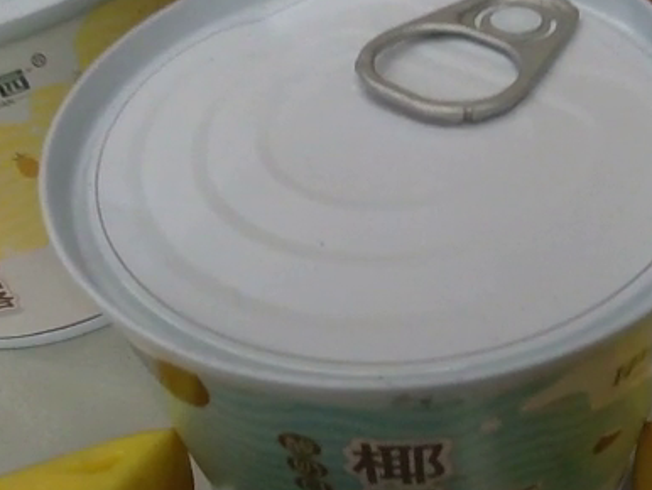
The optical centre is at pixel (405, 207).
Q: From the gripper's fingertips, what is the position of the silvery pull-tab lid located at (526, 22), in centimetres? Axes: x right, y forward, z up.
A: [1.5, -0.7, 6.0]
